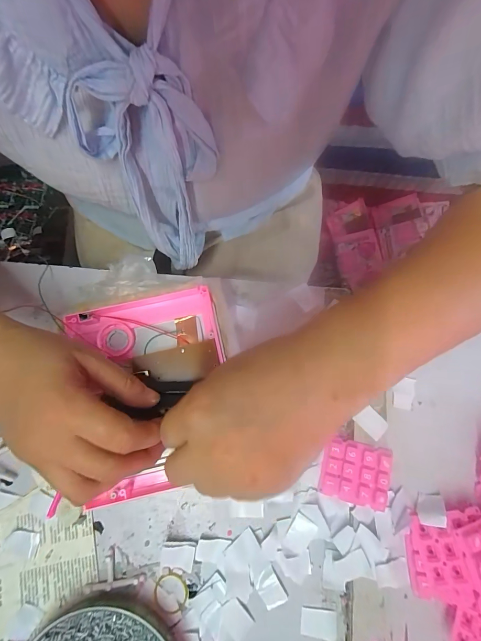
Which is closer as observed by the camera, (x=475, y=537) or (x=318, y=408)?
(x=318, y=408)

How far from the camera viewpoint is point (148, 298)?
286 millimetres

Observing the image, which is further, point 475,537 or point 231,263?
point 231,263

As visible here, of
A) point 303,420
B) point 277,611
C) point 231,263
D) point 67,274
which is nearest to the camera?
point 303,420

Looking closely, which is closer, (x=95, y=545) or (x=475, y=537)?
(x=475, y=537)

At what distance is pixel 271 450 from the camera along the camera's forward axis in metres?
0.155

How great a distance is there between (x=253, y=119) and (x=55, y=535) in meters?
0.376

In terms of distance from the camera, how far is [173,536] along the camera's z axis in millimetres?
279

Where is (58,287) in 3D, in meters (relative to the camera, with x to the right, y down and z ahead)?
(-0.189, -0.034, 0.323)

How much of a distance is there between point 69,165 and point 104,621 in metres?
0.371

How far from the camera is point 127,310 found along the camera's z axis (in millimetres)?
284

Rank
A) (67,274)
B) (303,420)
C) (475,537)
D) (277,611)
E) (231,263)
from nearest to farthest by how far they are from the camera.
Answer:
(303,420), (475,537), (277,611), (67,274), (231,263)

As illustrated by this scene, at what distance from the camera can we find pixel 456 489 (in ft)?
0.914

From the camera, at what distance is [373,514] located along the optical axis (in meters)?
0.271

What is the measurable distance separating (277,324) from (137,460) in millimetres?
181

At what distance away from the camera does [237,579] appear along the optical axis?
26.8 cm

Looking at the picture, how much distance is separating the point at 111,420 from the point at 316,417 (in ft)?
0.396

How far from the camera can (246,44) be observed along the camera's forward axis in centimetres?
16.6

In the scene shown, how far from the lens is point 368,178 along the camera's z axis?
93.5 cm

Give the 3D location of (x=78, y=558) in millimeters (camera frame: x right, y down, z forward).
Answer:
(-143, 211, 274)

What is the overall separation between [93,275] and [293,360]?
0.836ft

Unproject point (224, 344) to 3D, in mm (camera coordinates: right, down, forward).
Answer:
(-14, 22, 275)

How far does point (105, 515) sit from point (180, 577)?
0.086m
